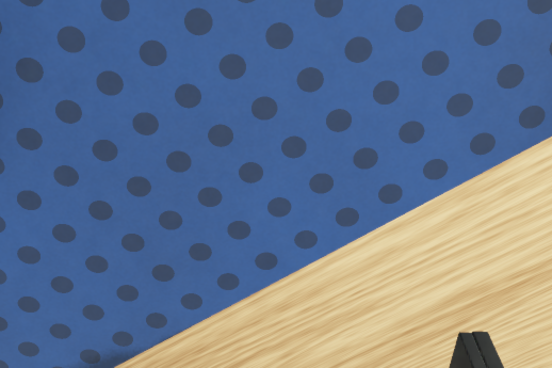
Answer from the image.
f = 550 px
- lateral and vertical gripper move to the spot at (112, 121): left by 0.015 m / up by 0.036 m
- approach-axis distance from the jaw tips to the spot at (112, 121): 0.023 m
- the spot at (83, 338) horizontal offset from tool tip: left by 0.029 m
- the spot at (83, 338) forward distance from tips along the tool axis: 0.022 m
